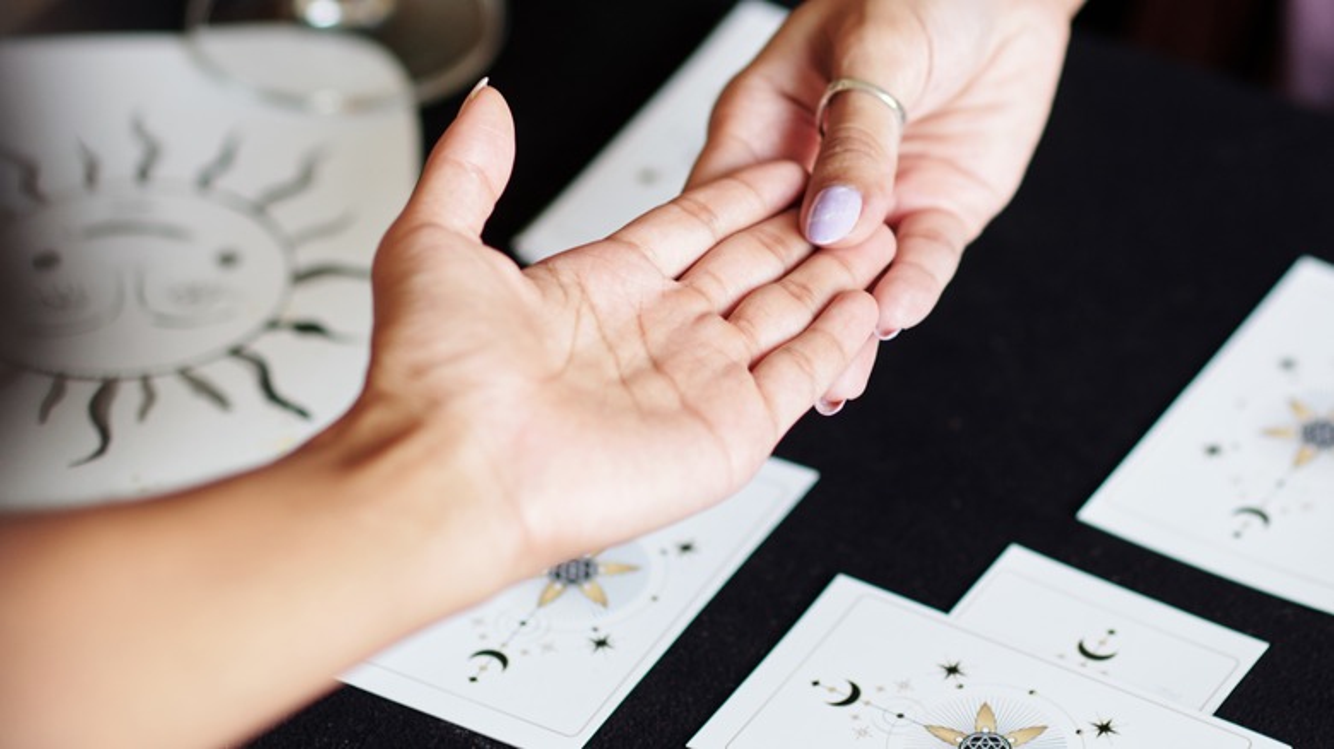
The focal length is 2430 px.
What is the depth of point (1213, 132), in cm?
70.1
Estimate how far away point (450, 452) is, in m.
0.509
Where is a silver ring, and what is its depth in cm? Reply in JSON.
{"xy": [862, 89], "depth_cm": 61.7}
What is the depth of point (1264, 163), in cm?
68.9
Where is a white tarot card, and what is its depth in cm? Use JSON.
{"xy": [1107, 631], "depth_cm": 55.3}
